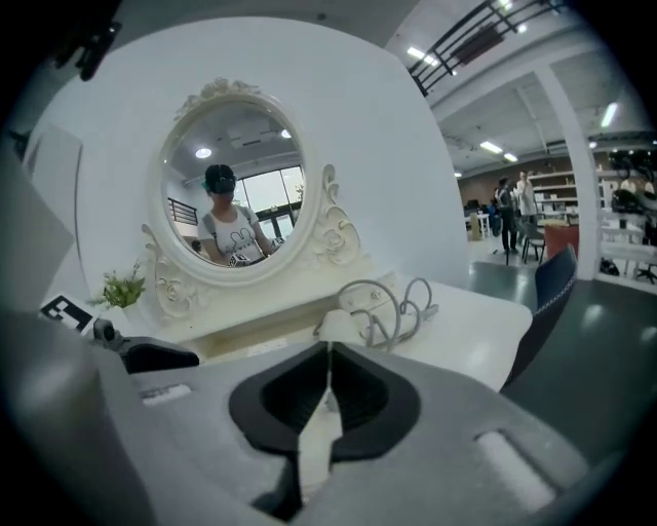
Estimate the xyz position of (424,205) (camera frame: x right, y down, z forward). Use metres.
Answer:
(0.397, -0.239, 0.579)

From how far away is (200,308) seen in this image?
1.195 ft

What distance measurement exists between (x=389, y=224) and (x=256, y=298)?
0.496 m

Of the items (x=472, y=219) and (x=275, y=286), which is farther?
(x=472, y=219)

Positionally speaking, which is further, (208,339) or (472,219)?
(472,219)

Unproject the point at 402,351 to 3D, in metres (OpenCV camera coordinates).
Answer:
(0.120, 0.149, 0.224)

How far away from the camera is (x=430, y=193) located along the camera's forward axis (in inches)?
23.22

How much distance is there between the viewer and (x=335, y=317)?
0.266 metres

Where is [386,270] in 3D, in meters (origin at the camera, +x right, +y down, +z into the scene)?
(0.140, 0.021, 0.377)

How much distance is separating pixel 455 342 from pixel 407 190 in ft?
1.789

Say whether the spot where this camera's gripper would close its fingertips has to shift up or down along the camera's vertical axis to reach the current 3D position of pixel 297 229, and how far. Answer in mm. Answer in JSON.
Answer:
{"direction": "up", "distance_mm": 144}

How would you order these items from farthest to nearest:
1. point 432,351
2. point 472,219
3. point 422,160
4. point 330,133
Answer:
point 472,219 → point 422,160 → point 330,133 → point 432,351

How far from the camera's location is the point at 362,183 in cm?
47.4

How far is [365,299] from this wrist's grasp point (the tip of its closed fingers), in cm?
28.5

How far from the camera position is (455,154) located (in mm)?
2811

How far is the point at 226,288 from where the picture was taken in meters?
0.384

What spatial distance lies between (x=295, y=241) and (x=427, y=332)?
1.243 ft

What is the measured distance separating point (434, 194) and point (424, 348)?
2.219ft

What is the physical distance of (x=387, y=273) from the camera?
37.5cm

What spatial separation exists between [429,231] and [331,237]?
0.460m

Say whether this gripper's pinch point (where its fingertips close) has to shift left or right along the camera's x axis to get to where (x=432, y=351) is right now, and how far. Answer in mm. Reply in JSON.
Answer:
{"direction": "right", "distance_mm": 170}

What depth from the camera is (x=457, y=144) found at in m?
2.498

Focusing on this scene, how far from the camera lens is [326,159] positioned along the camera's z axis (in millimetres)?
426

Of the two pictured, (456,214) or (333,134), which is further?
(456,214)

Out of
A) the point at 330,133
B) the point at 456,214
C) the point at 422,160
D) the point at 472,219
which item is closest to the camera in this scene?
the point at 330,133

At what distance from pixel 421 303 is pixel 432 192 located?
1.798 ft

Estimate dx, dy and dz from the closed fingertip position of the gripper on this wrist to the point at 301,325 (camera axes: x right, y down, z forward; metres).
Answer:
(-0.073, 0.116, 0.291)
